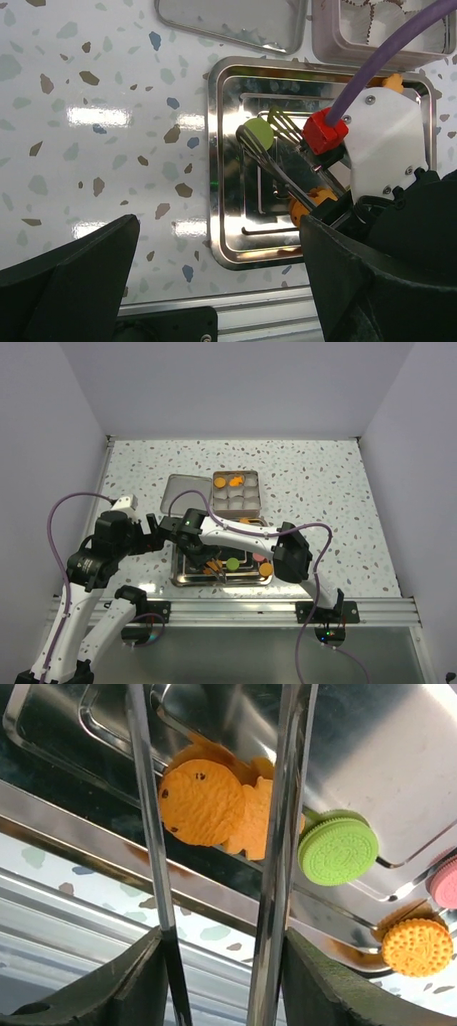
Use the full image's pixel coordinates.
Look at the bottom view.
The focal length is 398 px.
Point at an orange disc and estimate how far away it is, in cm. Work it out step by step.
Position in the image: (417, 947)
Opposite edges: (382, 948), (453, 948)
Span in the image = 453 - 382 = 71 px
Real span: about 4.8 cm
Depth = focal length * real span / span in the image = 398 * 4.8 / 71 = 26.9 cm
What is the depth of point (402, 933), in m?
0.28
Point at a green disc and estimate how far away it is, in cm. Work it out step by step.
Position in the image: (338, 847)
Opposite edges: (302, 868), (373, 833)
Span in the image = sqrt((373 - 302)^2 + (868 - 833)^2) = 79 px
Real span: about 4.2 cm
Depth = focal length * real span / span in the image = 398 * 4.2 / 79 = 21.2 cm
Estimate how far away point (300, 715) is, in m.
0.13
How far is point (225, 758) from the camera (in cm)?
18.2
